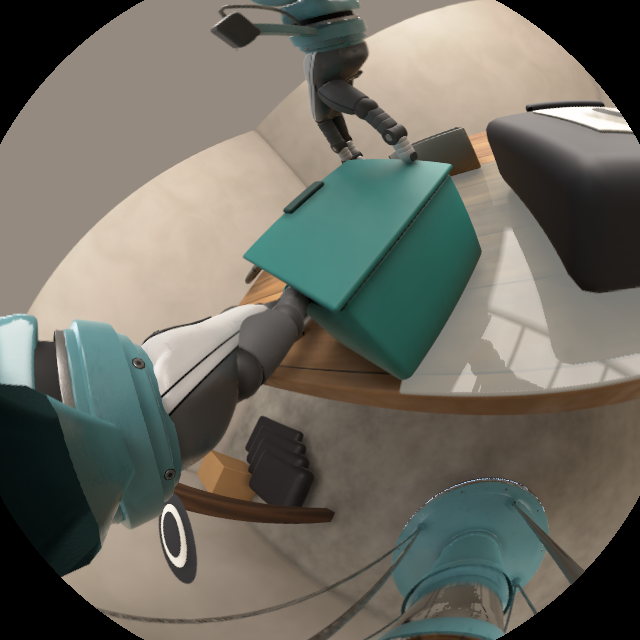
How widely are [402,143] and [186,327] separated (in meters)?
0.203

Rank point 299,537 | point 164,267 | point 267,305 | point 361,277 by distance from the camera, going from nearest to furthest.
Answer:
point 361,277, point 267,305, point 299,537, point 164,267

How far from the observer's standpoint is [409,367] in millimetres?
153

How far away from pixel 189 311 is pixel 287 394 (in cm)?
95.5

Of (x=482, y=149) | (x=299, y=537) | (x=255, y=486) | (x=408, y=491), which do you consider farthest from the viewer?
(x=255, y=486)

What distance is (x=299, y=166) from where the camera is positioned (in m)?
2.268

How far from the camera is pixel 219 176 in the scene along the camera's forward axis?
1650 millimetres

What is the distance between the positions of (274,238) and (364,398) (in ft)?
0.560

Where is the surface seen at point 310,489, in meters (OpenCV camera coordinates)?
(-0.049, 0.873, 0.899)

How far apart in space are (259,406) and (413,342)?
1699 mm

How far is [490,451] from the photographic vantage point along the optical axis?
547 mm

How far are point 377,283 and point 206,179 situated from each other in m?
2.202

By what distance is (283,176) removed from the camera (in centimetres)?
224.1

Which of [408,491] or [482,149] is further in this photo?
[408,491]

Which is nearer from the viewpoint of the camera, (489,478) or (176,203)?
(489,478)

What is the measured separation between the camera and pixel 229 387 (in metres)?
0.067

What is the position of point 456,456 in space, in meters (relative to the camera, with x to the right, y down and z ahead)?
(0.534, 0.534, 0.628)

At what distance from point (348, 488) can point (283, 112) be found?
10.815 feet

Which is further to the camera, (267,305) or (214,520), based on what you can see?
(214,520)

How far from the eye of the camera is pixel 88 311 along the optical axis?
0.875 metres

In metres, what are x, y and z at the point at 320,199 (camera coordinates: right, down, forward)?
(0.000, -0.107, 0.175)

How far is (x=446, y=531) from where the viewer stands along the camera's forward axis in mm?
314

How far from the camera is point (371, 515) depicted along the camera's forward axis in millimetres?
651
